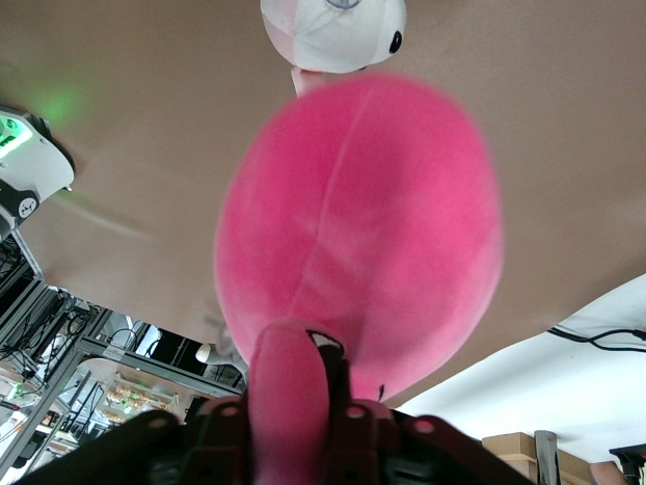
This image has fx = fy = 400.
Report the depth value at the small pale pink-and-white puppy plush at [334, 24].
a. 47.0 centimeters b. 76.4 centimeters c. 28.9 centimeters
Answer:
c.
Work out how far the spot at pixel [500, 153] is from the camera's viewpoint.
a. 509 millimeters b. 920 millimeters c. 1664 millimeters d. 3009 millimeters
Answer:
a.
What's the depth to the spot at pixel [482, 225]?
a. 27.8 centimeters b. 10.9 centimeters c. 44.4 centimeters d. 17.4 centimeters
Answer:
d.
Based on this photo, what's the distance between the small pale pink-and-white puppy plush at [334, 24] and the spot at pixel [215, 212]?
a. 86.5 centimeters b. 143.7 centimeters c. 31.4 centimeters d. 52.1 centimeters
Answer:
d.
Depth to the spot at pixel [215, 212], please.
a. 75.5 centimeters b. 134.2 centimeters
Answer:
a.
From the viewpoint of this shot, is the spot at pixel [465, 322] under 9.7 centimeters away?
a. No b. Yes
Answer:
a.
